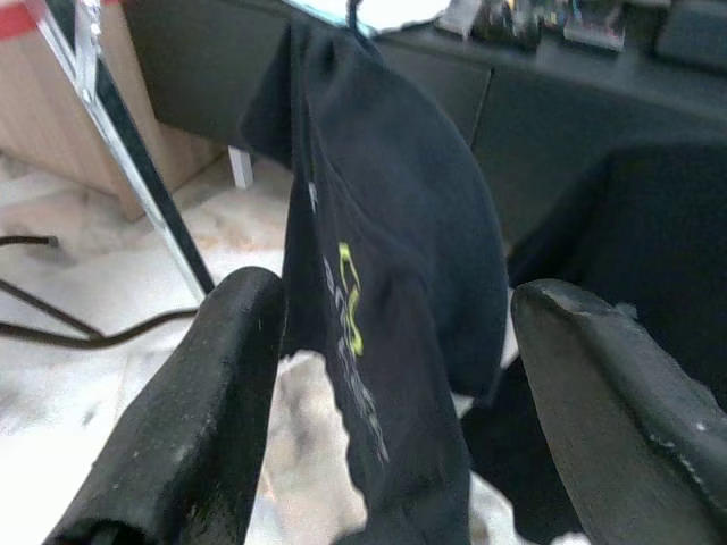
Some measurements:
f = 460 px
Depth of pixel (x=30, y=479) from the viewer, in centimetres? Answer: Approximately 75.7 cm.
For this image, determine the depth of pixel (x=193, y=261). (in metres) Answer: It's about 0.500 m away.
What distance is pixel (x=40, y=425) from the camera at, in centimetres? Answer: I'd estimate 81.6 cm.
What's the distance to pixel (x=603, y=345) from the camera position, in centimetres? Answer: I'd estimate 6.9 cm.
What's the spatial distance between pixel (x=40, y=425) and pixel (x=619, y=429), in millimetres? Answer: That's roughly 1006 mm.
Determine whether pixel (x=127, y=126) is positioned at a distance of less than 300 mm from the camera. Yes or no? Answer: No
